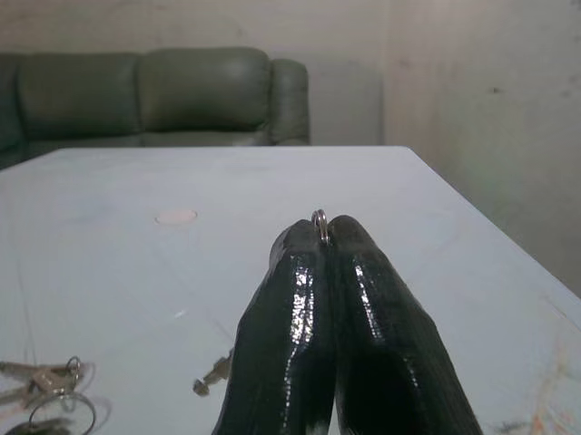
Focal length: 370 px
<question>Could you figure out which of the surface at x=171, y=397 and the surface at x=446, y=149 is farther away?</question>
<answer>the surface at x=446, y=149</answer>
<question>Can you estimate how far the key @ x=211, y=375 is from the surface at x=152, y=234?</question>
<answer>22.2 cm</answer>
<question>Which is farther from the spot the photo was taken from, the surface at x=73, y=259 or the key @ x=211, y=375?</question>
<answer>the surface at x=73, y=259</answer>
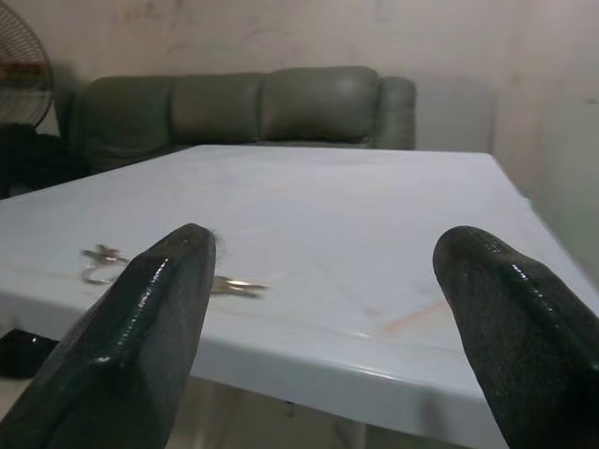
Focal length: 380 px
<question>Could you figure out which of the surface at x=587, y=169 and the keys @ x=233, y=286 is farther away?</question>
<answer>the surface at x=587, y=169</answer>
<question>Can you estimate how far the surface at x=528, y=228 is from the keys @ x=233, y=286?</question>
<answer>32.4 cm</answer>
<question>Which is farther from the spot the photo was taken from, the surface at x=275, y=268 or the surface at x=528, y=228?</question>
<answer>the surface at x=528, y=228</answer>
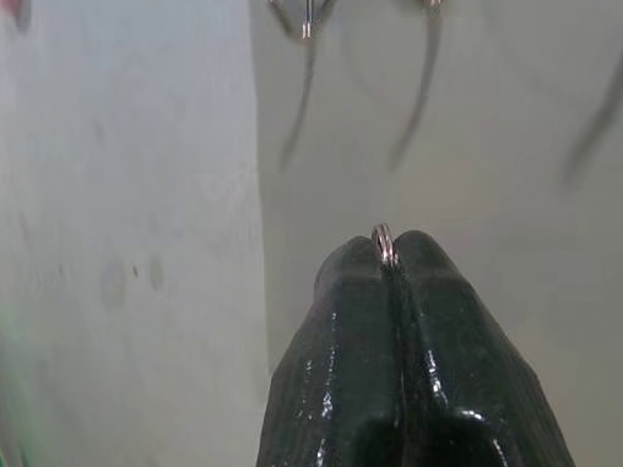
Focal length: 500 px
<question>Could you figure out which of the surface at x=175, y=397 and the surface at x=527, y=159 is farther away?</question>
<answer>the surface at x=175, y=397</answer>
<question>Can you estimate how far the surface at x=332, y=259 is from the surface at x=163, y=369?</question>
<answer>33.2 cm</answer>
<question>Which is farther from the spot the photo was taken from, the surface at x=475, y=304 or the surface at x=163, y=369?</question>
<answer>the surface at x=163, y=369</answer>
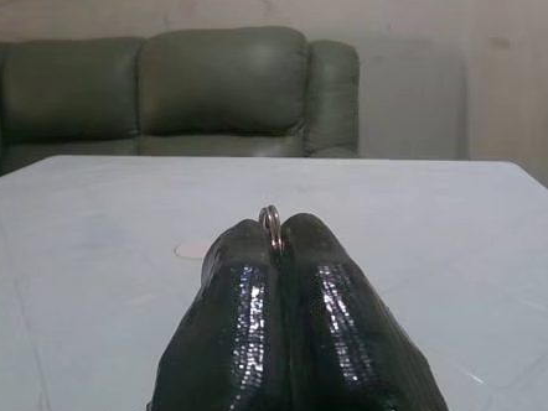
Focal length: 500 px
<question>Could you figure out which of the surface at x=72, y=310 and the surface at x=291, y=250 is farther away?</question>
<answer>the surface at x=72, y=310</answer>
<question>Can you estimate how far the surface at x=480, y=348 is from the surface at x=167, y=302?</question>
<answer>20.8 cm</answer>
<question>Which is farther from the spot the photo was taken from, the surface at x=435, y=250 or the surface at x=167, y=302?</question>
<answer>the surface at x=435, y=250</answer>
